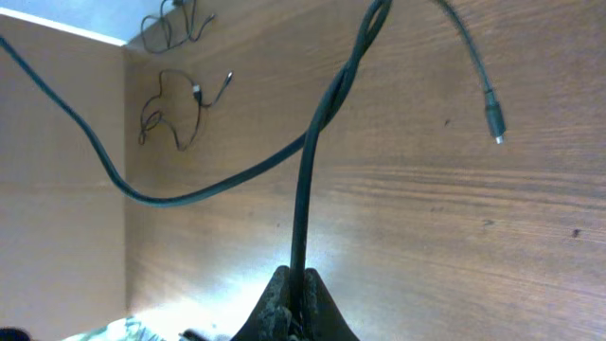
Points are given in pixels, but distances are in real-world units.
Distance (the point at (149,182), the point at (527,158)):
31.8 inches
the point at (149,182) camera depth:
31.8 inches
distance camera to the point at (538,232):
10.9 inches
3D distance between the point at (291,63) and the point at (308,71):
1.6 inches
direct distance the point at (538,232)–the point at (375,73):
9.4 inches
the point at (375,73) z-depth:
15.0 inches
